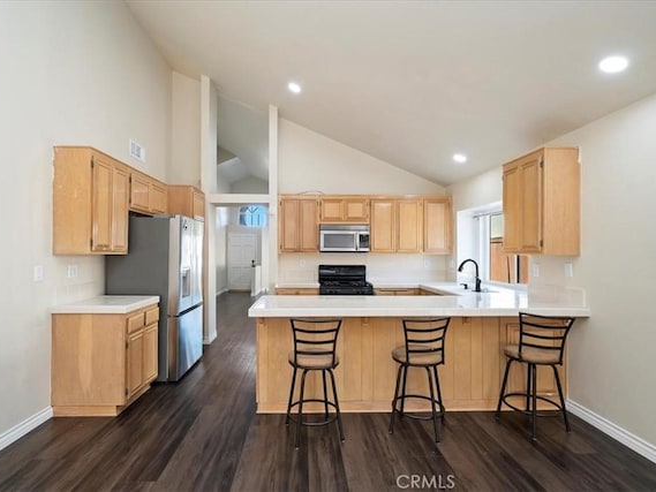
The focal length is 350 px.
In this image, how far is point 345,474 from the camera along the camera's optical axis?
7.25 feet

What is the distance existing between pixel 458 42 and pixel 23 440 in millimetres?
4274

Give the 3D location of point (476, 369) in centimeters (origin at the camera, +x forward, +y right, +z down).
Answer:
(322, 132, 110)

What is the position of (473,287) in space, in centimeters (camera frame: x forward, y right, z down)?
(476, 192, 55)

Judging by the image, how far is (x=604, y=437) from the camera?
2.75 metres

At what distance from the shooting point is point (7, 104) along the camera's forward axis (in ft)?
8.13

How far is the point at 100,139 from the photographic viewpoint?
11.9 ft

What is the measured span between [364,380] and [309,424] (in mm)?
734

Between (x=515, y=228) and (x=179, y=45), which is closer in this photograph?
(x=515, y=228)

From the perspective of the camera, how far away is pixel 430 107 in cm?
351

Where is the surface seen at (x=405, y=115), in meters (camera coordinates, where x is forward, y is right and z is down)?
(3.87, 0.83, -1.41)

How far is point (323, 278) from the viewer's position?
218 inches

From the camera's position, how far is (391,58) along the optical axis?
294 centimetres

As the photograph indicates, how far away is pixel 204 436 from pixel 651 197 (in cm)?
361

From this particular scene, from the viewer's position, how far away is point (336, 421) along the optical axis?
114 inches

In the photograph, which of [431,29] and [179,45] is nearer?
[431,29]

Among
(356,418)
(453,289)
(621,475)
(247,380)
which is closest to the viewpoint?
(621,475)

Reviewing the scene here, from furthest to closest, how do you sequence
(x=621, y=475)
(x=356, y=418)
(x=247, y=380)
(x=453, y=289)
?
(x=453, y=289) → (x=247, y=380) → (x=356, y=418) → (x=621, y=475)

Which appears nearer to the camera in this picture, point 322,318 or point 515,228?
point 322,318

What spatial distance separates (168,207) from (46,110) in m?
1.90

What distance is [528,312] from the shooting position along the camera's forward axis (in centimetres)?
296

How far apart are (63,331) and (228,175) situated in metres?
7.91

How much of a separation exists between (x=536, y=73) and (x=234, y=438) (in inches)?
135
